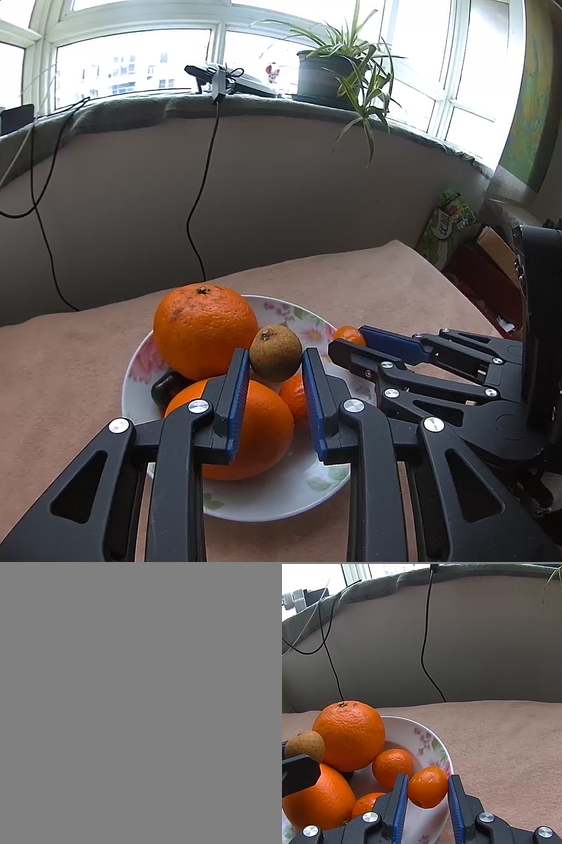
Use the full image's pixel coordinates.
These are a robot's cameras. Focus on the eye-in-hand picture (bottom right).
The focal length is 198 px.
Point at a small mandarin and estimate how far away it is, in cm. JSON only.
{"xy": [427, 787], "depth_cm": 11.3}
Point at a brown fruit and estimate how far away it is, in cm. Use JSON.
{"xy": [305, 744], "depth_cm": 10.0}
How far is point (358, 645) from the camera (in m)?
0.372
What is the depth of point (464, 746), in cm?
21.0
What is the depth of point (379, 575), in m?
0.883
